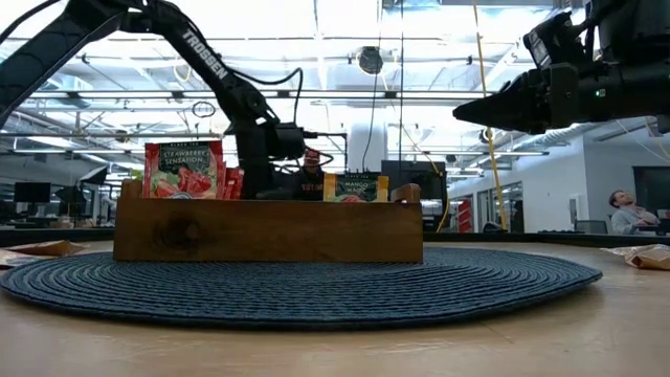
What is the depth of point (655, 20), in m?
0.33
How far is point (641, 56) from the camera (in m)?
0.35
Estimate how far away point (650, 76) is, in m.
0.32
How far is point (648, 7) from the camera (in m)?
0.33
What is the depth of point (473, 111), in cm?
37.1
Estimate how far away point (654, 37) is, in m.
0.33
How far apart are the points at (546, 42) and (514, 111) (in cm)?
7.5
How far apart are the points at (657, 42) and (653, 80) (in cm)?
4.6
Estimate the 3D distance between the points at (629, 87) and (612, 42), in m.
0.06
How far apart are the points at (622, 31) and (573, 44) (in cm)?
5.9
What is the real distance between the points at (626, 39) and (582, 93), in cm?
7.3
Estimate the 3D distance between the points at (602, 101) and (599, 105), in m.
0.005
